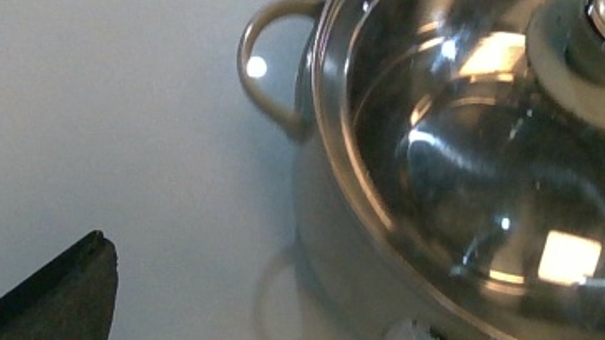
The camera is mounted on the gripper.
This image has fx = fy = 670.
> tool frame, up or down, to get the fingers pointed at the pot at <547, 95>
down
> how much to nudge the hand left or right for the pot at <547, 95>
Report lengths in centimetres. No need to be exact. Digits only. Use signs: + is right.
8
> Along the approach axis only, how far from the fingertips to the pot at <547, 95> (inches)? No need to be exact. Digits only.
6
